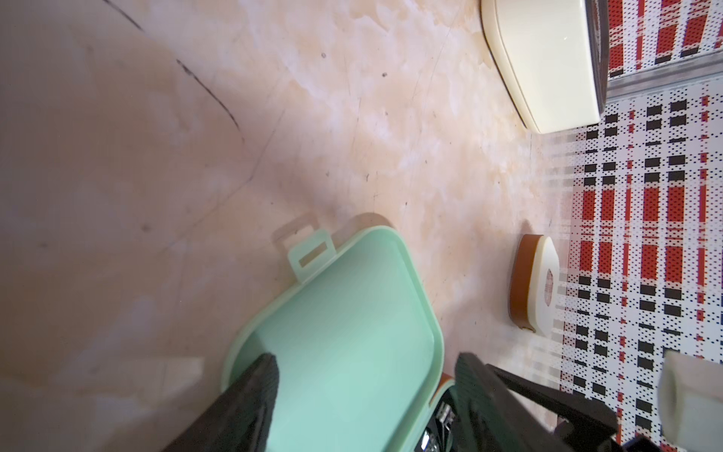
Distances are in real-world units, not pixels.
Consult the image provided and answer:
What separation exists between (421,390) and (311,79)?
0.178 metres

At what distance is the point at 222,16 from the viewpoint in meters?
0.085

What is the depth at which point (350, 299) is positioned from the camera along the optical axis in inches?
4.96

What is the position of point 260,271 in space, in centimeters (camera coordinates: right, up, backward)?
(-3.9, -1.7, -9.6)

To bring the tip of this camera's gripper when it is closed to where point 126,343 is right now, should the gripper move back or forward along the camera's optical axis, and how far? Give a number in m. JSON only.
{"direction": "back", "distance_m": 0.024}

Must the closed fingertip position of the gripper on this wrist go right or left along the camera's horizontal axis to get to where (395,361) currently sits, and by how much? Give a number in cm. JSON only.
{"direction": "right", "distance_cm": 1.9}

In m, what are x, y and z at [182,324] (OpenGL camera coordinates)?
(-0.057, -0.030, -0.080)

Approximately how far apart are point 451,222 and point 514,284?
0.525 ft

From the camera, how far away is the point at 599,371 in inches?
22.29

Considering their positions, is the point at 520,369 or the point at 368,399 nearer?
the point at 368,399

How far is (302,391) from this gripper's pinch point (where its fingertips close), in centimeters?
3.3

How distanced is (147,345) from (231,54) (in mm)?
91

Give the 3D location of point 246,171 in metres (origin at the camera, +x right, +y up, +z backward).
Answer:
(-0.042, 0.018, -0.092)

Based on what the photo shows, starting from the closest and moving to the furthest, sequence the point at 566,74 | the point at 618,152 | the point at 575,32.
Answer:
1. the point at 575,32
2. the point at 566,74
3. the point at 618,152

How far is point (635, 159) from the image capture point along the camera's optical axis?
571mm

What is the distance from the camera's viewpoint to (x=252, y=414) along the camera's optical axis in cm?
7.8

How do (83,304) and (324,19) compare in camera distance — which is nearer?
(83,304)

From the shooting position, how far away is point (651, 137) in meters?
0.556

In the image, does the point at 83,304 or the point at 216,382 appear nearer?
the point at 83,304

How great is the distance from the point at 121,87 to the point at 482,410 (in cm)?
13.3

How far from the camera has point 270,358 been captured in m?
0.091

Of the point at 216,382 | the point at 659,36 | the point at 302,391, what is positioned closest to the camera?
the point at 216,382

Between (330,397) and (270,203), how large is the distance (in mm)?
88

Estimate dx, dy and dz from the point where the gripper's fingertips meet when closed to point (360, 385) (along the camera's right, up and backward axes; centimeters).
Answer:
(-0.1, -2.8, -3.5)

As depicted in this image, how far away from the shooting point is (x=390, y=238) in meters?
0.144

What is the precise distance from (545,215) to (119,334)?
1.608ft

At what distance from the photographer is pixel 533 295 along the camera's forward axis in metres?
0.280
